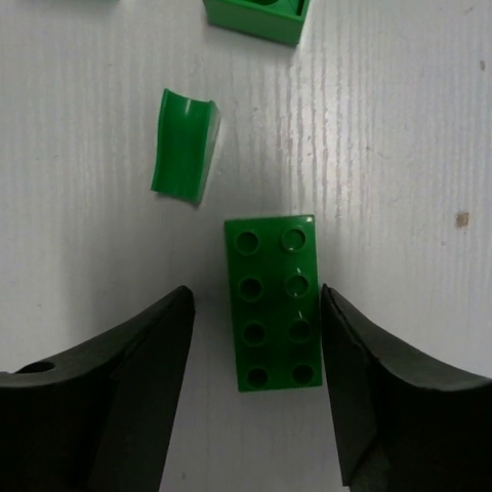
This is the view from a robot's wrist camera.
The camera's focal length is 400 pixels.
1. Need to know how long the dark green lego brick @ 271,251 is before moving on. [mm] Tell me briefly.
Somewhere around 63 mm.
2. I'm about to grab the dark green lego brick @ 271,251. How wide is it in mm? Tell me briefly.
31 mm or so.
